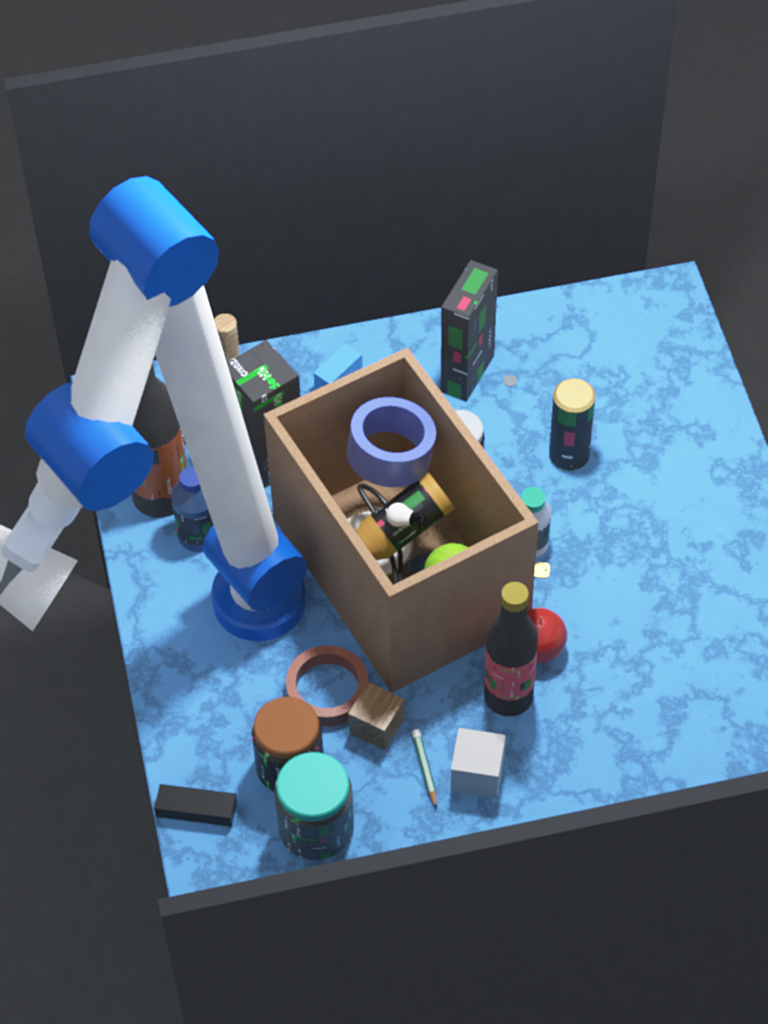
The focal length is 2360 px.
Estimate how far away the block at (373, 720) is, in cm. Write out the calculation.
Real span ≈ 6.7 cm
Edges: (364, 740), (388, 691)
Apparent span = √((388 - 364)² + (740 - 691)²) = 55 px
Distance from the camera = focal length · real span / apparent span = 2360 · 6.7 / 55 = 287.5 cm
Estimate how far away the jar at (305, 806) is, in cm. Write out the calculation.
Real span ≈ 8.7 cm
Edges: (276, 810), (352, 802)
Apparent span = √((352 - 276)² + (810 - 802)²) = 76 px
Distance from the camera = focal length · real span / apparent span = 2360 · 8.7 / 76 = 270.2 cm
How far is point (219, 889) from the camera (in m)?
2.44
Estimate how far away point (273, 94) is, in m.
3.10
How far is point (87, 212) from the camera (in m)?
3.20
